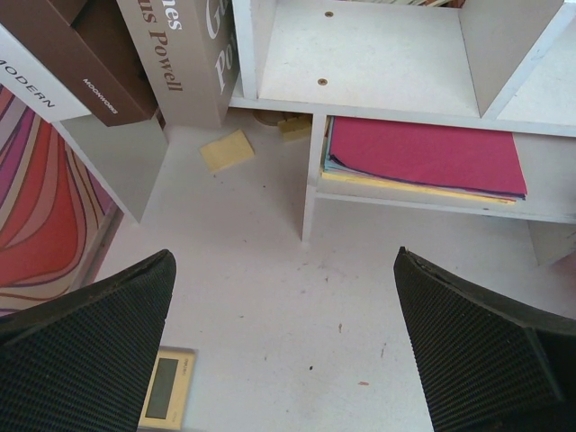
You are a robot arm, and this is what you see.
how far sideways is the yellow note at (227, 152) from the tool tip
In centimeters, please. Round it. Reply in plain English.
The sideways correction needed to align the end effector with the yellow note at (227, 152) is 9 centimetres to the left.

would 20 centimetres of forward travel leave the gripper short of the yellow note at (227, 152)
Yes.

